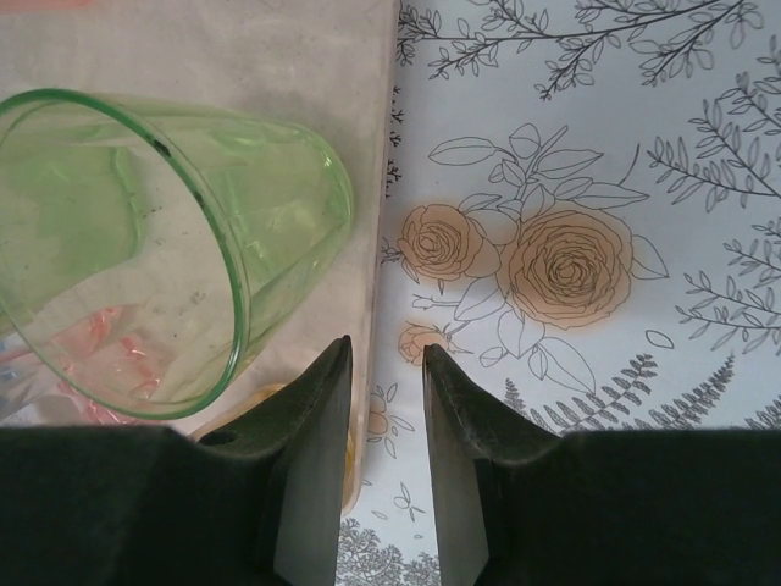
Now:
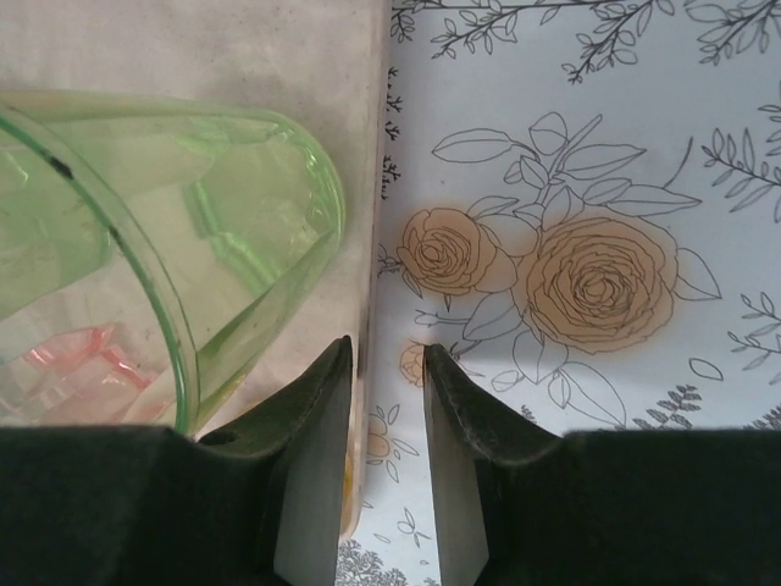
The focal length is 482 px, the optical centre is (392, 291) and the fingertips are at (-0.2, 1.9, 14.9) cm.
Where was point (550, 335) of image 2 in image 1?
[530, 313]
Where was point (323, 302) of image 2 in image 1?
[331, 289]
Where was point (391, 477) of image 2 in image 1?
[388, 454]
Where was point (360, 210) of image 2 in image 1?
[367, 206]
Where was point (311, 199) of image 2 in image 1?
[325, 194]
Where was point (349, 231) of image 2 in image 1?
[357, 224]
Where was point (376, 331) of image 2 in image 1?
[379, 314]
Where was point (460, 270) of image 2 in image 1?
[452, 258]
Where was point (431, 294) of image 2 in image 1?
[427, 280]
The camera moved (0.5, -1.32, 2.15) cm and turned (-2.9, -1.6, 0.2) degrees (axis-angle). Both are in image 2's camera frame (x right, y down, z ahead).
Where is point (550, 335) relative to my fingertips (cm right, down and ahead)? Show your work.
Same point in image 1: (530, 313)
Lens distortion: small
With the camera's turn undone = (530, 313) rotated by (2.9, 1.6, -0.2) degrees = (545, 288)
Parallax in y = 288 − 335 = -47 px
Pixels from centre = 288 − 291 = -3 px
Depth = (focal length × move down − pixels from centre × move ahead) / parallax = (482 × (-1.32) − (-3) × 2.15) / (-47) = (-636.24 − (-6.45)) / (-47) = -629.79 / (-47) = 13.4 cm
Right of the camera = (x − centre x) × depth / focal length = (550 − 392) × 13.4 / 482 = 4.4 cm
Down from the camera = (y − centre y) × depth / focal length = (335 − 291) × 13.4 / 482 = 1.2 cm
From the fingertips = (right, down, depth) − fingertips = (4.4, 1.2, 13.4) − (-0.2, 1.9, 14.9) = (4.6, -0.7, -1.5) cm
Would closing now pinch that exact spot? maybe
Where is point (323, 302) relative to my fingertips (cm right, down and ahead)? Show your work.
Same point in image 1: (331, 289)
Lens distortion: small
With the camera's turn undone = (331, 289) rotated by (2.9, 1.6, -0.2) degrees = (345, 265)
Parallax in y = 265 − 302 = -37 px
Pixels from centre = 265 − 291 = -26 px
Depth = (focal length × move down − pixels from centre × move ahead) / parallax = (482 × (-1.32) − (-26) × 2.15) / (-37) = (-636.24 − (-55.9)) / (-37) = -580.34 / (-37) = 15.7 cm
Right of the camera = (x − centre x) × depth / focal length = (323 − 392) × 15.7 / 482 = -2.2 cm
Down from the camera = (y − centre y) × depth / focal length = (302 − 291) × 15.7 / 482 = 0.4 cm
From the fingertips = (right, down, depth) − fingertips = (-2.2, 0.4, 15.7) − (-0.2, 1.9, 14.9) = (-2.0, -1.5, 0.8) cm
Would closing now pinch that exact spot? no
